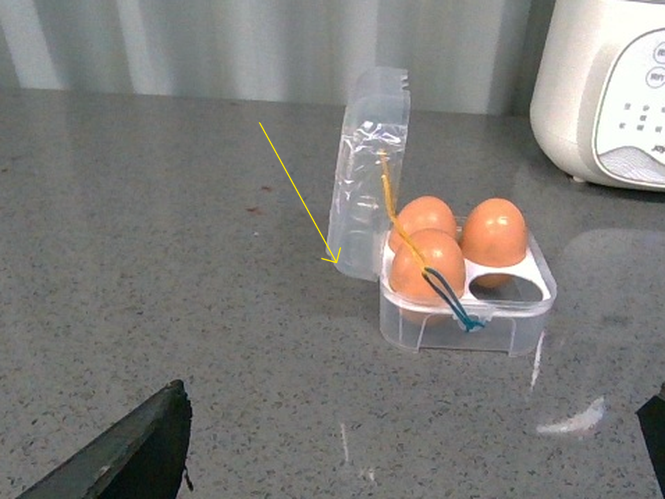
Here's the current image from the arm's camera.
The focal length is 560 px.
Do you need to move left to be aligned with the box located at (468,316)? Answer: No.
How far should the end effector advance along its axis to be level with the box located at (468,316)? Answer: 175 millimeters.
